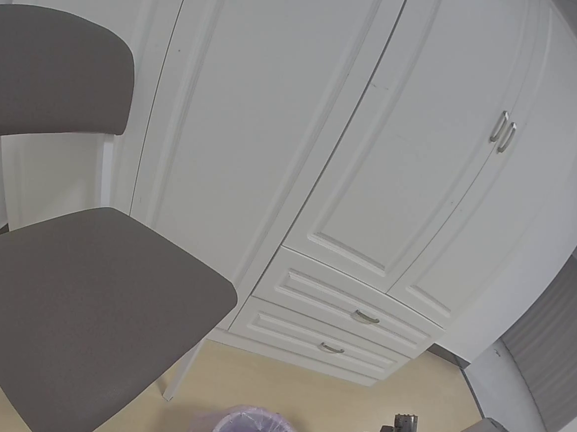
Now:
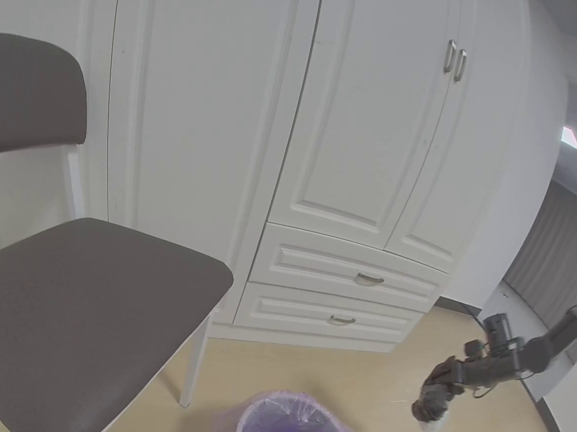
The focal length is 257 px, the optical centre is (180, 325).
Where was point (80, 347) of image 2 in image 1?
[89, 347]
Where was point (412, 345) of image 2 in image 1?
[394, 384]
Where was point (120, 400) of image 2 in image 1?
[118, 401]
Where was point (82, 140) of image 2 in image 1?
[120, 132]
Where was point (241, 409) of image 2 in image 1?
[219, 417]
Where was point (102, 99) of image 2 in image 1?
[149, 94]
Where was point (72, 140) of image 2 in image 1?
[111, 131]
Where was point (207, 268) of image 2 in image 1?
[215, 287]
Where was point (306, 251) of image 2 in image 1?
[311, 280]
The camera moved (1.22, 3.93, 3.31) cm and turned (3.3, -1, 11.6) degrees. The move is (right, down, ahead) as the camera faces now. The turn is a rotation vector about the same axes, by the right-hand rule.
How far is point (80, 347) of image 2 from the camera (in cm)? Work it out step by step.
In image 1: (89, 347)
Lens distortion: small
Without the rotation = (89, 347) rotated by (-3.3, 1, -11.6) degrees = (101, 379)
Shift in y = 379 - 347 = 32 px
Pixels from centre = 379 - 325 = 54 px
Depth = (focal length * move down - pixels from centre * move ahead) / shift = (257 * 3.93 - 54 * 3.31) / 32 = (1010.01 - 178.74) / 32 = 831.27 / 32 = 26.0 cm
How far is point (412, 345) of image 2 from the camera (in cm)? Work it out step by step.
In image 1: (394, 384)
Lens distortion: too large to triangulate
Estimated depth ≈ 104.5 cm
